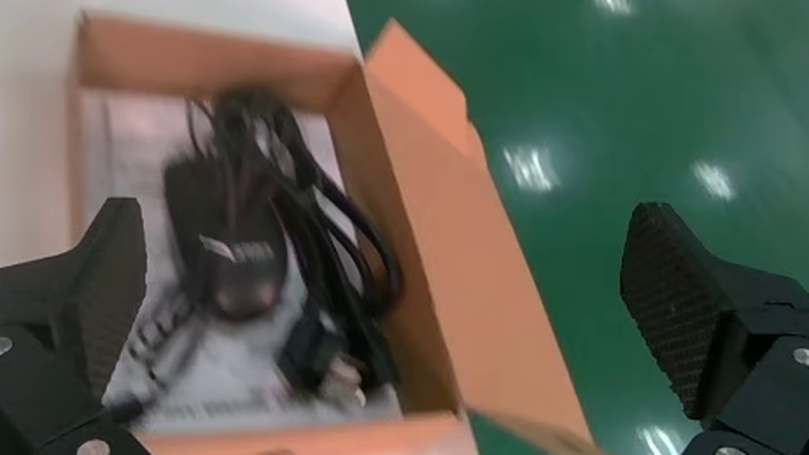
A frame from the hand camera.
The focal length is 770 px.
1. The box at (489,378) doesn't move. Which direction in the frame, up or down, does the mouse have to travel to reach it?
Down.
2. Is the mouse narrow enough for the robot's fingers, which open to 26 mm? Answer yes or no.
No.
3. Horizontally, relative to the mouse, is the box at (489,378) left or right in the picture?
Right.
